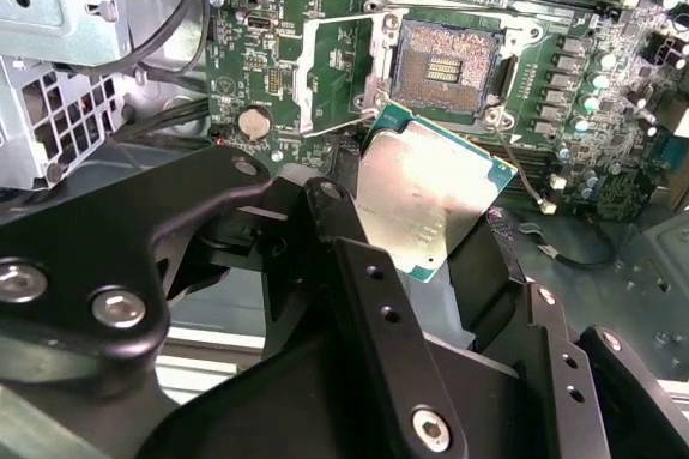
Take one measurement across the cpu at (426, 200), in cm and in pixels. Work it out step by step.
True span: about 4.1 cm
Opposite edges: (360, 164), (471, 226)
Span in the image = sqrt((471 - 360)^2 + (226 - 164)^2) = 127 px
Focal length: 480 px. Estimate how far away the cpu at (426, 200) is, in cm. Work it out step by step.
Distance from the camera = focal length * true span / span in the image = 480 * 4.1 / 127 = 15.5 cm
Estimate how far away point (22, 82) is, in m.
0.222
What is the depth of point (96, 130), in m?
0.289
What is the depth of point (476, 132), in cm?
30.6
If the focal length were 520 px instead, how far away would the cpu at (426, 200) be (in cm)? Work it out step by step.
Distance from the camera = focal length * true span / span in the image = 520 * 4.1 / 127 = 16.8 cm
